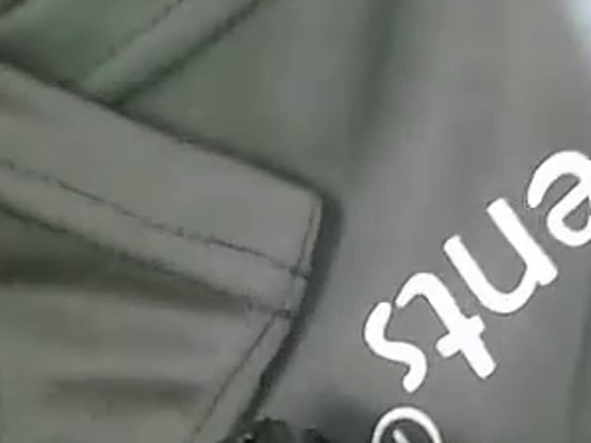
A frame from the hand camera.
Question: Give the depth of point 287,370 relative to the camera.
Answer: roughly 143 mm

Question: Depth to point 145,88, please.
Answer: roughly 149 mm

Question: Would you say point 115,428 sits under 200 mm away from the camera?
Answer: yes

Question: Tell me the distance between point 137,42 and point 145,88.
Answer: roughly 7 mm

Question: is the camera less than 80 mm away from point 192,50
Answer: no

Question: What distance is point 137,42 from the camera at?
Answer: roughly 147 mm

